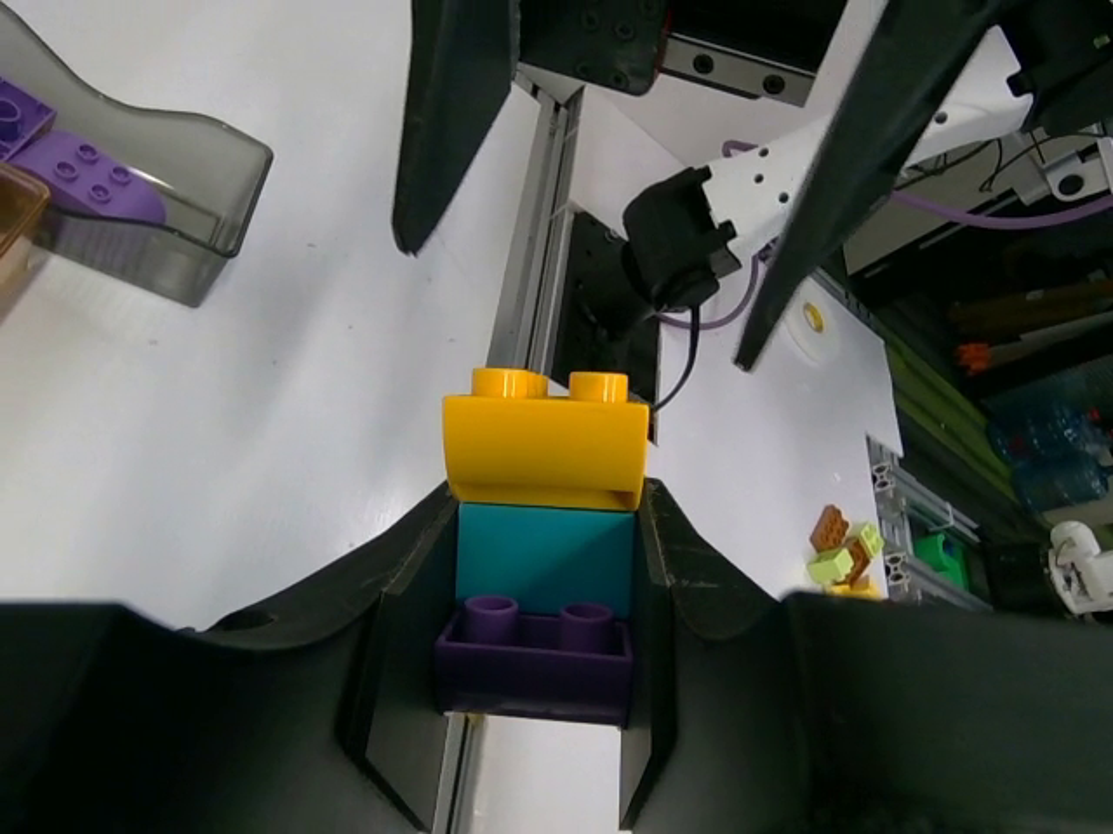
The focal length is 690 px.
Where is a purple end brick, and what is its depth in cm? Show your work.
Position in the image: (527, 676)
Edges: (528, 717), (537, 615)
Apparent size = √((537 − 528)² + (717 − 615)²) = 102 px
True size ≈ 1.7 cm
Depth = focal length × true size ÷ apparent size = 690 × 1.7 ÷ 102 = 11.5 cm
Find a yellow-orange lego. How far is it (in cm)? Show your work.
Position in the image: (524, 447)
Edges: (444, 434), (646, 443)
Apparent size = √((646 − 444)² + (443 − 434)²) = 202 px
True size ≈ 3.5 cm
Depth = focal length × true size ÷ apparent size = 690 × 3.5 ÷ 202 = 12.0 cm
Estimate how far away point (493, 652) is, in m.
0.110
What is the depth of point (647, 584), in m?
0.088
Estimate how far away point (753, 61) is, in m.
0.183
